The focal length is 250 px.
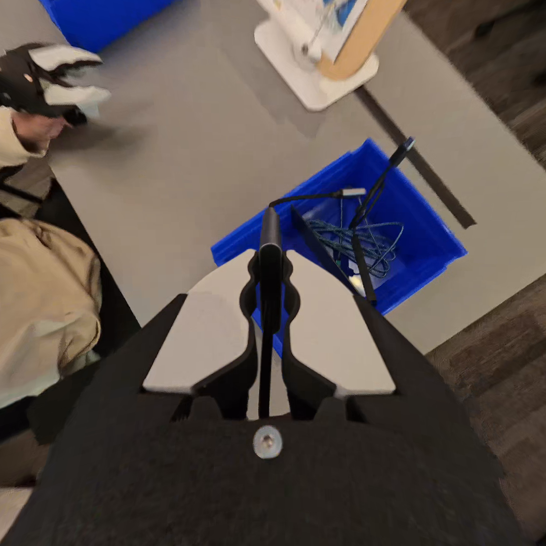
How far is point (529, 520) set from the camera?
102.7 cm

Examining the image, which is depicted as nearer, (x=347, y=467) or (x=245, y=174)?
(x=347, y=467)

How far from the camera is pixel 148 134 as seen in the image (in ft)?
1.586

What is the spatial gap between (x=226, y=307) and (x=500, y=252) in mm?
537

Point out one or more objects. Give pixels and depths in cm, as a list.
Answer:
- blue bin (422,220): 36.1 cm
- silvery plug (353,192): 36.7 cm
- slim dark USB hub (270,242): 11.7 cm
- grey tabletop (199,144): 47.7 cm

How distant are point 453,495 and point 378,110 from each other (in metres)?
0.577

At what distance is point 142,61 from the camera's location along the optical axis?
0.503 metres

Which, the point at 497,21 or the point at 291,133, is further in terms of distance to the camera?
the point at 497,21

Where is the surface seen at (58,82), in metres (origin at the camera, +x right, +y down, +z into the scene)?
(-0.357, -0.317, 0.404)

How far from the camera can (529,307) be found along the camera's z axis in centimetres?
111.1

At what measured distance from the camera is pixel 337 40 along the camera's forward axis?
1.071ft

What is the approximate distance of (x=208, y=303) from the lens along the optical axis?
90 millimetres

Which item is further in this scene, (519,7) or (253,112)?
(519,7)

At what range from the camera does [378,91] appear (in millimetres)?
474

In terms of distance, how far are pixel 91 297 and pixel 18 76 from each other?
1.284 feet

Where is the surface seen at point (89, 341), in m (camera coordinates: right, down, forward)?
(-0.410, 0.152, 0.545)

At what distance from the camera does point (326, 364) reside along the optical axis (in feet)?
0.227

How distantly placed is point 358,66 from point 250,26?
33.5cm
